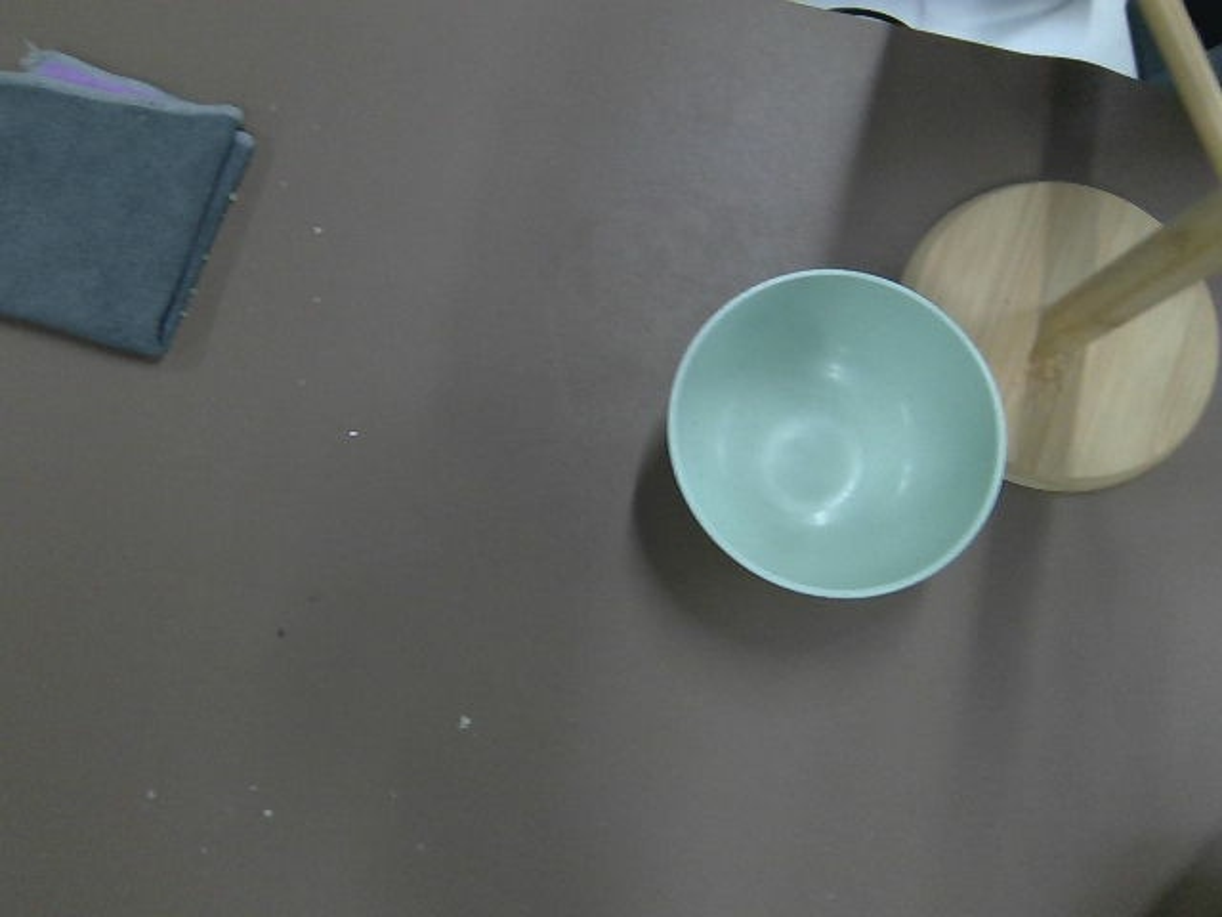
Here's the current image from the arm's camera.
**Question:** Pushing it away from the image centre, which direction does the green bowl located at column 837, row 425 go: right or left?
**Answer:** Right

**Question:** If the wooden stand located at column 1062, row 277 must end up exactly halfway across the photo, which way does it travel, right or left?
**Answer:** Left

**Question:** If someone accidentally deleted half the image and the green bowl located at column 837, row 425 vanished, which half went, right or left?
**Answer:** Right

